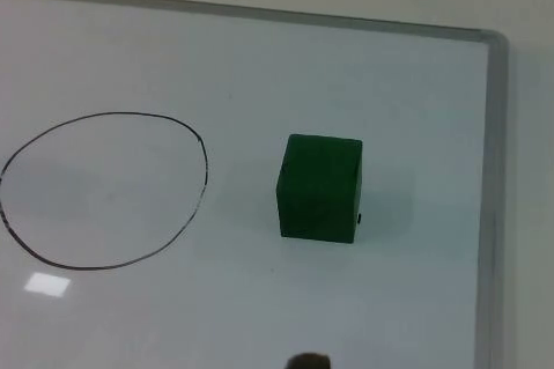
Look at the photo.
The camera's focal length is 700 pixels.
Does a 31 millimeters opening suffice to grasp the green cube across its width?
No

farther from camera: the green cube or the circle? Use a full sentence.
Comparing the green cube with the circle, the object at greater depth is the circle.

